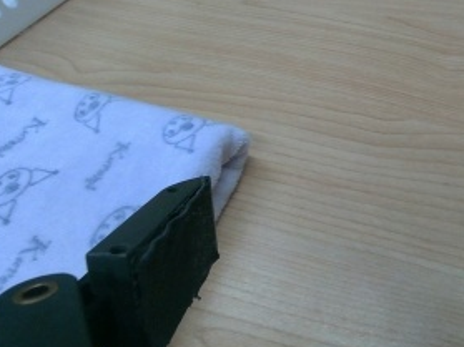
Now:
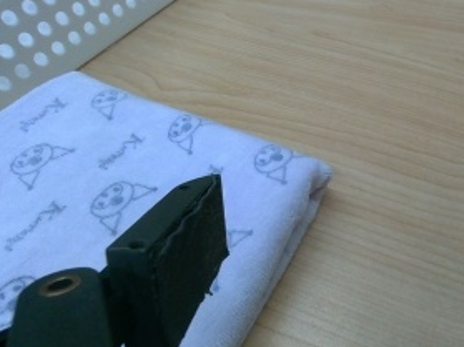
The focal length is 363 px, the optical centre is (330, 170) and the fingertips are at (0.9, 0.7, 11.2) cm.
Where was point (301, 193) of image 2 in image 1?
[210, 160]
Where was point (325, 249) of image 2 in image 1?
[246, 219]
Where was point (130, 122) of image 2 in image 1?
[32, 105]
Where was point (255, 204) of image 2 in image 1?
[161, 176]
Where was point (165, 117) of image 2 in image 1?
[71, 96]
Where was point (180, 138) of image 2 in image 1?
[87, 117]
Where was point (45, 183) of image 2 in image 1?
out of view
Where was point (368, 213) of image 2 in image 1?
[293, 178]
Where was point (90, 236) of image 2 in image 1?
out of view
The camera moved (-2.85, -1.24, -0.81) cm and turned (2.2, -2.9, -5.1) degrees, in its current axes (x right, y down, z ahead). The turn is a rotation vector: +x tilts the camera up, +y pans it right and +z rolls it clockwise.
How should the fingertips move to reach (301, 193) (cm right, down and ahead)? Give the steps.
Match in image 1: (210, 160)
Lens distortion: small
Corrected for the turn = (210, 160) rotated by (-2.2, 2.9, 5.1) degrees = (231, 164)
Disparity in x = 231 - 301 = -70 px
Pixels from centre = 231 - 330 = -99 px
Depth = (focal length · move right - pixels from centre · move ahead) / disparity = (363 · (-2.85) - (-99) · (-0.81)) / (-70) = (-1034.55 - 80.19) / (-70) = -1114.74 / (-70) = 15.9 cm
Right of the camera = (x - centre x) · depth / focal length = (301 - 330) · 15.9 / 363 = -1.3 cm
Down from the camera = (y - centre y) · depth / focal length = (193 - 170) · 15.9 / 363 = 1.0 cm
From the fingertips = (right, down, depth) - fingertips = (-1.3, 1.0, 15.9) - (0.9, 0.7, 11.2) = (-2.2, 0.3, 4.7) cm
Between the fingers? no
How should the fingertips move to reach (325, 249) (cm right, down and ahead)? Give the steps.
Match in image 1: (246, 219)
Lens distortion: small
Corrected for the turn = (246, 219) rotated by (-2.2, 2.9, 5.1) degrees = (260, 226)
Disparity in x = 260 - 325 = -65 px
Pixels from centre = 260 - 330 = -70 px
Depth = (focal length · move right - pixels from centre · move ahead) / disparity = (363 · (-2.85) - (-70) · (-0.81)) / (-65) = (-1034.55 - 56.7) / (-65) = -1091.25 / (-65) = 16.8 cm
Right of the camera = (x - centre x) · depth / focal length = (325 - 330) · 16.8 / 363 = -0.2 cm
Down from the camera = (y - centre y) · depth / focal length = (249 - 170) · 16.8 / 363 = 3.7 cm
From the fingertips = (right, down, depth) - fingertips = (-0.2, 3.7, 16.8) - (0.9, 0.7, 11.2) = (-1.1, 3.0, 5.6) cm
Between the fingers? no
